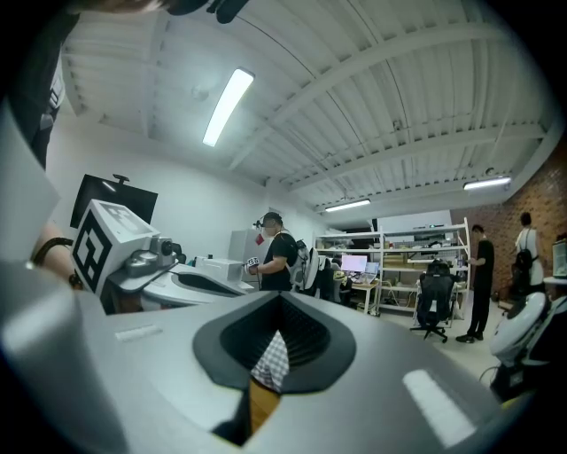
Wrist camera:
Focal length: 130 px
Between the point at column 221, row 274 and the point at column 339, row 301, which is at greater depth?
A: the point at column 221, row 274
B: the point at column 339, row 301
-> B
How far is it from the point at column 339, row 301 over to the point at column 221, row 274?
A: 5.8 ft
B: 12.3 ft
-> A
